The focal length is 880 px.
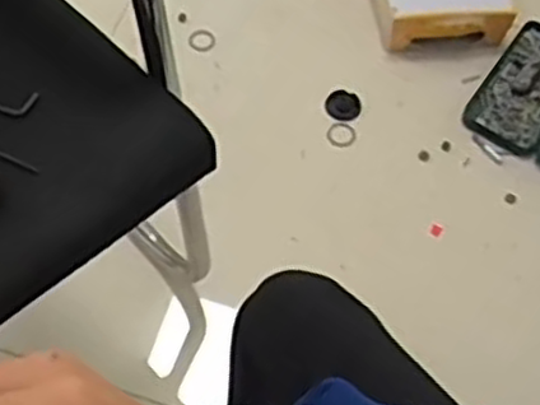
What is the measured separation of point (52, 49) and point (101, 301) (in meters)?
0.751

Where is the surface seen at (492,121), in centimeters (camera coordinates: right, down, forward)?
(33.9, -12.4, 135.8)

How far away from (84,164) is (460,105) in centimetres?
78.8

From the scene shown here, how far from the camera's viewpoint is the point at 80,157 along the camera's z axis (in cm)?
75.5

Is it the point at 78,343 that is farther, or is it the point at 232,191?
the point at 78,343

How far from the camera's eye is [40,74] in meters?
0.782

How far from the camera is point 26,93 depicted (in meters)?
0.773

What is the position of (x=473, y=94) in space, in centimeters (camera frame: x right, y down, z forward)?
(32.0, -17.0, 139.9)

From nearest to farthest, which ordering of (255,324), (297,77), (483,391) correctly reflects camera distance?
(255,324), (483,391), (297,77)

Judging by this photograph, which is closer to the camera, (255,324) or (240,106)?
(255,324)

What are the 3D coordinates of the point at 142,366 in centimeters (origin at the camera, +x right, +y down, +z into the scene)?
(-22.7, 29.0, 154.8)

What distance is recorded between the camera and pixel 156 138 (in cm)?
77.6

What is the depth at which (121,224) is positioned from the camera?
74.7cm

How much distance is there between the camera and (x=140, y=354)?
5.038 feet

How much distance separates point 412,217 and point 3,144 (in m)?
0.686

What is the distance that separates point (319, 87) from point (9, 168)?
2.427ft

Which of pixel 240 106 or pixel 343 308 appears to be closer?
pixel 343 308

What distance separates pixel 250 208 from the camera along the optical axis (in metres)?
1.264

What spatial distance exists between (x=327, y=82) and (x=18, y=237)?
2.548 ft

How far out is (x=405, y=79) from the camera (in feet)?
4.612

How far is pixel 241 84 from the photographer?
4.544 feet

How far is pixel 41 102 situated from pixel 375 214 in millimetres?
626

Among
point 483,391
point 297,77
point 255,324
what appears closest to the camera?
point 255,324
